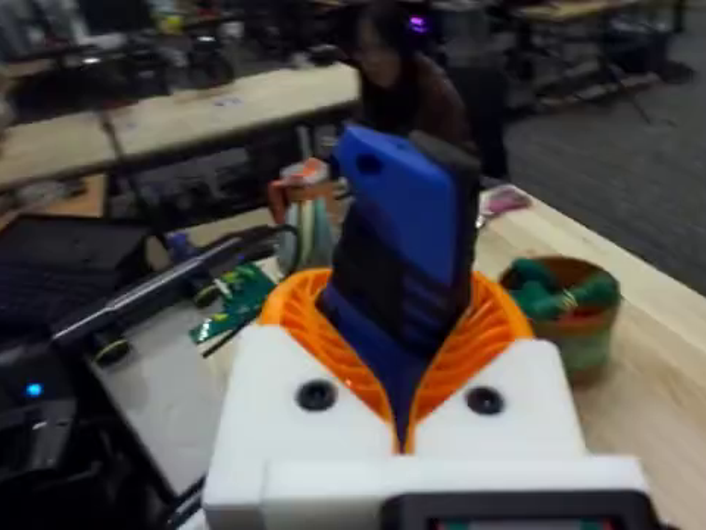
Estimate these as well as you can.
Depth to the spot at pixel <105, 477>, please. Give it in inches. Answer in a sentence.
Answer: In this image, the depth of the spot at pixel <105, 477> is roughly 14.7in.
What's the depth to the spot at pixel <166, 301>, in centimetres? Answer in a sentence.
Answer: The distance from the camera to the spot at pixel <166, 301> is 34.1cm.
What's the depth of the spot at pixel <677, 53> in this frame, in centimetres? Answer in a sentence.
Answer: The spot at pixel <677, 53> is at a depth of 475.5cm.
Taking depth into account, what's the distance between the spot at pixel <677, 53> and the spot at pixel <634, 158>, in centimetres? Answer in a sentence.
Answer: The distance of the spot at pixel <677, 53> from the spot at pixel <634, 158> is about 259.1cm.
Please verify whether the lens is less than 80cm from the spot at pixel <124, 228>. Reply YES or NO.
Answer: NO
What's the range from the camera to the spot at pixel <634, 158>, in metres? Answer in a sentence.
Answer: From the viewpoint of this photo, the spot at pixel <634, 158> is 3.013m away.
